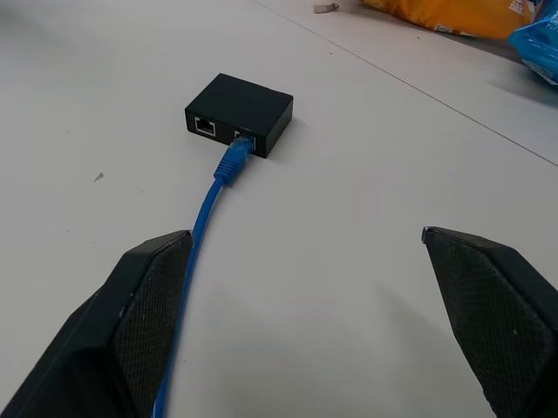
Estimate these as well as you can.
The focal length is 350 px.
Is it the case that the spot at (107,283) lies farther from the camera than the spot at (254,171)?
no
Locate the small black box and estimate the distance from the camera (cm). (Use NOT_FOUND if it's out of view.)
(241,111), 20.5 centimeters
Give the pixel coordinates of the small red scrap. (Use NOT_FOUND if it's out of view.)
NOT_FOUND
